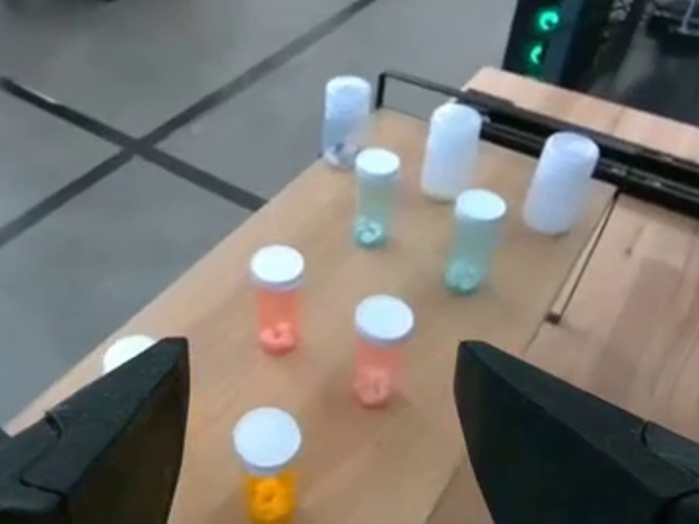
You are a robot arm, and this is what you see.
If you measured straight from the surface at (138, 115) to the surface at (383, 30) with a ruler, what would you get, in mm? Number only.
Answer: 1262
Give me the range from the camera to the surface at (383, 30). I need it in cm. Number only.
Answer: 298.8
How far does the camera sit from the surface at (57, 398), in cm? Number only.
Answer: 31.9
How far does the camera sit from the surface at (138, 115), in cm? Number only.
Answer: 238.0
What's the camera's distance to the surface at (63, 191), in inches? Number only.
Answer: 79.9
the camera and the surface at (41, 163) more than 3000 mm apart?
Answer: no
